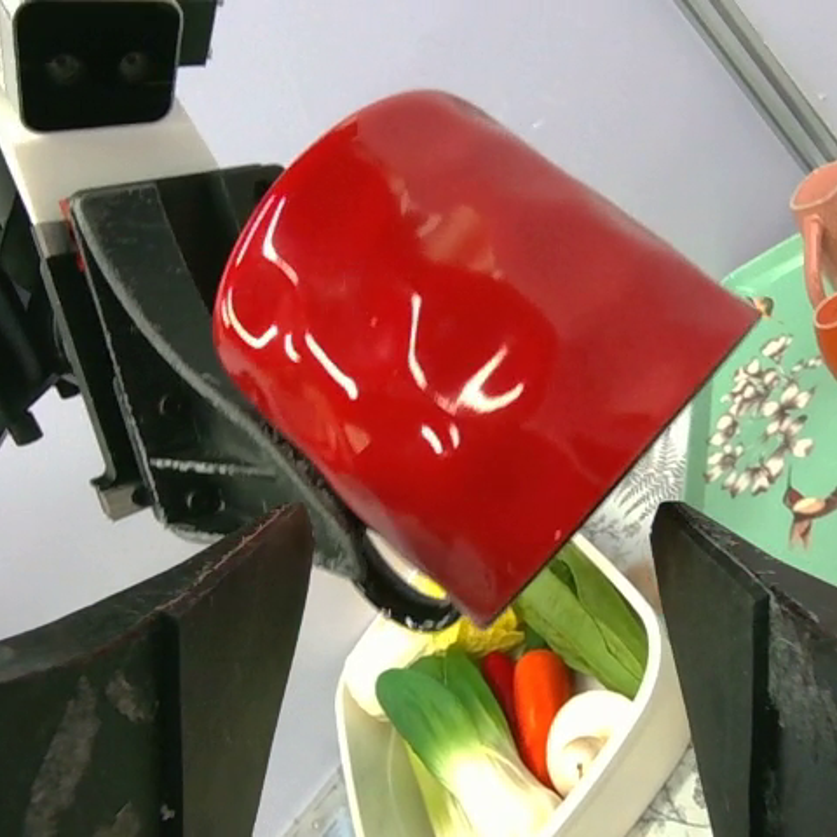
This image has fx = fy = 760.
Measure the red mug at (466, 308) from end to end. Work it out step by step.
Actual size ≈ 6.9 cm
Opposite edges: (322, 473), (579, 181)
Size in pixels = √((579 − 322)² + (473 − 181)²) = 389 px
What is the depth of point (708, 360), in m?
0.116
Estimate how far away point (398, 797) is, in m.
0.599
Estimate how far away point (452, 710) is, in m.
0.565
